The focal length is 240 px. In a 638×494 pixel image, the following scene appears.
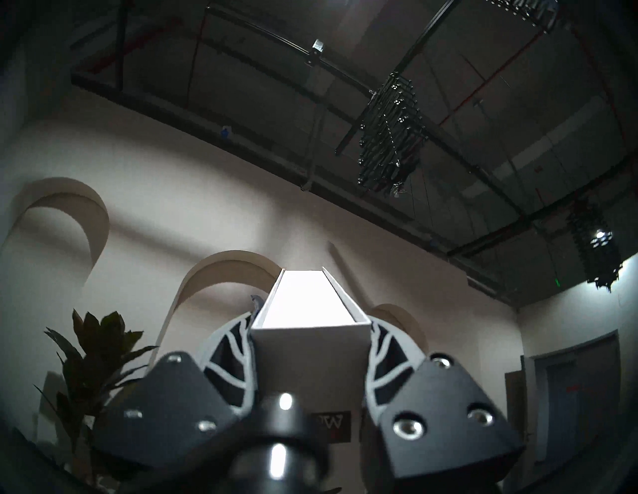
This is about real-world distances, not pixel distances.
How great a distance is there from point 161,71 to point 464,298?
5.07 metres

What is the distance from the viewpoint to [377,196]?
14.786ft

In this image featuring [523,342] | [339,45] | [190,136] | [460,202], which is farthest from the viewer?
[460,202]

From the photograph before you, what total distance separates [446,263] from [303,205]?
6.182ft

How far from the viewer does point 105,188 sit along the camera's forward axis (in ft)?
4.51

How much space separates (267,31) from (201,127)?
3.300ft

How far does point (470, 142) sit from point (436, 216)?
163.3 centimetres

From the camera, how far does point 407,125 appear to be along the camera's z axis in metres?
0.82

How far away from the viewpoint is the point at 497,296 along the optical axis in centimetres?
335.7

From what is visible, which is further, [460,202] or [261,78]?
[460,202]

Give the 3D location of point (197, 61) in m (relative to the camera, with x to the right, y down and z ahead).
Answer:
(-1.577, -2.517, 2.900)

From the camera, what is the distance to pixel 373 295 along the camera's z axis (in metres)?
2.03

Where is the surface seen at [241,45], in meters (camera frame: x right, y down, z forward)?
(-0.898, -2.540, 2.713)

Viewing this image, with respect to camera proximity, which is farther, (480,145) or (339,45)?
(480,145)

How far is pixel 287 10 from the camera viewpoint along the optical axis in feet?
7.56

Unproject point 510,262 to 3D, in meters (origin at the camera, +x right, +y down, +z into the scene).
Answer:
(4.792, 0.401, 5.280)

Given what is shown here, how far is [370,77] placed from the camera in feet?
9.19

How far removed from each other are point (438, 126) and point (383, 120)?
9.946ft

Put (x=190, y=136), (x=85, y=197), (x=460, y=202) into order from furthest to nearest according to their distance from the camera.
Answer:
1. (x=460, y=202)
2. (x=190, y=136)
3. (x=85, y=197)

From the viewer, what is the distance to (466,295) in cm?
270.1

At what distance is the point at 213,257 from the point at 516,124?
442.0 centimetres

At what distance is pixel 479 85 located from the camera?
2730mm

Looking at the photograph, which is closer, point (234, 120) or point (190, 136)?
point (190, 136)
